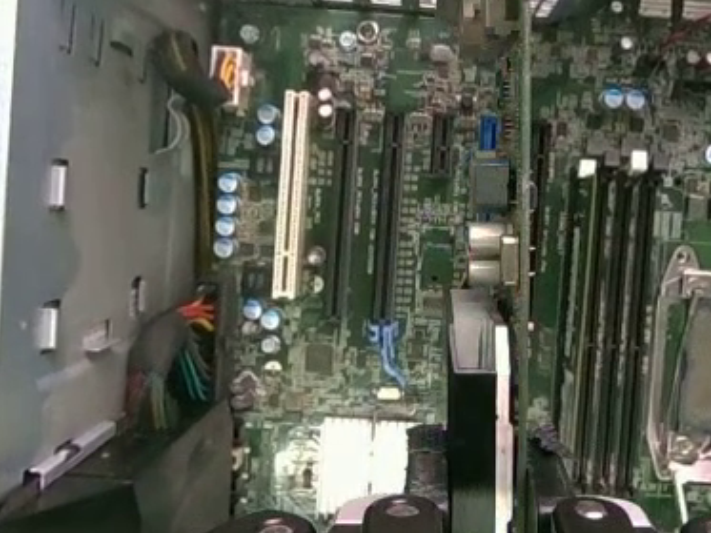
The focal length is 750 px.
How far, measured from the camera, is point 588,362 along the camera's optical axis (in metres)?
0.318

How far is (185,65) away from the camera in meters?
0.262

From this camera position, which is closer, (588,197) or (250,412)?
(588,197)

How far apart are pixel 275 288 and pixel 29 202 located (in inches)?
5.06

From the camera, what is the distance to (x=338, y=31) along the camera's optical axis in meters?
0.319

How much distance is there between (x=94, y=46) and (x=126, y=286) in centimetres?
8.2

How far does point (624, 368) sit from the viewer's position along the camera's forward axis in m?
0.317

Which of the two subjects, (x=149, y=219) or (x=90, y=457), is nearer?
(x=90, y=457)

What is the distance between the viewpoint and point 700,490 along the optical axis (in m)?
0.318

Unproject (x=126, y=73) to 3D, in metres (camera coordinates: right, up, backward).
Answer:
(-0.073, 0.063, -0.249)

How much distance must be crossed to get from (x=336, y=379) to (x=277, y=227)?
0.232ft

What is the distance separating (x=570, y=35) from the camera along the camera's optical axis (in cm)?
30.9

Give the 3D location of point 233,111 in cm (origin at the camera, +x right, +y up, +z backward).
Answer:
(-5.1, 6.6, -32.1)

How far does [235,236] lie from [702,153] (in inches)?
7.97

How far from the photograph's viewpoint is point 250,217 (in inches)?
12.85

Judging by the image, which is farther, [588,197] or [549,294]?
[549,294]

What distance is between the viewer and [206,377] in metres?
0.309
